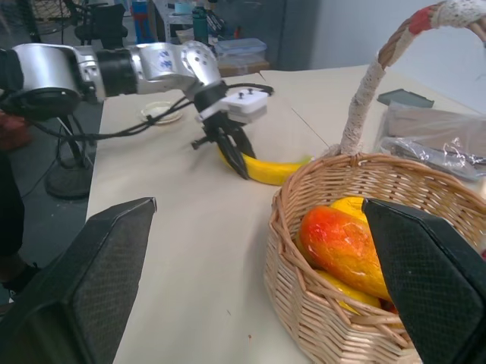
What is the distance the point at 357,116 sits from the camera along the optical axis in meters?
0.288

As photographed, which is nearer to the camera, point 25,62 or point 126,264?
point 126,264

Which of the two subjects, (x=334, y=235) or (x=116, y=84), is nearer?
(x=334, y=235)

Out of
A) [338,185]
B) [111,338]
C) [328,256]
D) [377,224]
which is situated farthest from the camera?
[338,185]

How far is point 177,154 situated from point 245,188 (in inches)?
5.54

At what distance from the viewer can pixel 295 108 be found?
0.648 m

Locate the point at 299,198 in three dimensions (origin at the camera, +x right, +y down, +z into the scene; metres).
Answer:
(0.065, 0.018, 0.314)

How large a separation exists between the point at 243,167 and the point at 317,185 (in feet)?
0.419

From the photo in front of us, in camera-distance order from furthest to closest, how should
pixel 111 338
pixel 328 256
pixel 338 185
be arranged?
1. pixel 338 185
2. pixel 328 256
3. pixel 111 338

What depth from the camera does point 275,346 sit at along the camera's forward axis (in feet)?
0.859

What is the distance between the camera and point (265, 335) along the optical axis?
0.270 meters

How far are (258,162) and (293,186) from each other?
0.153 m

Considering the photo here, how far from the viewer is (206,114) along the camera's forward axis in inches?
15.59

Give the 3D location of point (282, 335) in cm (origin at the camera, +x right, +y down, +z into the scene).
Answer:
(4.1, 14.1, 27.0)

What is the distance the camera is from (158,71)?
36.6 cm

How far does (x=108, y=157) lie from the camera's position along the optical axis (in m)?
0.492

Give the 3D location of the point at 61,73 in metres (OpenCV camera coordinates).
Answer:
(-0.193, -0.118, 0.325)

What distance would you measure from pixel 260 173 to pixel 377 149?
24.0 cm

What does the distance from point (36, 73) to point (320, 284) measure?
1.123ft

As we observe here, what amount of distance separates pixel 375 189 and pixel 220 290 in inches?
8.31

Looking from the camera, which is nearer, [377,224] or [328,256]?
[377,224]

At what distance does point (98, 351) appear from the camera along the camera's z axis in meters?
0.061

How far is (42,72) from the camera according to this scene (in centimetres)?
31.3
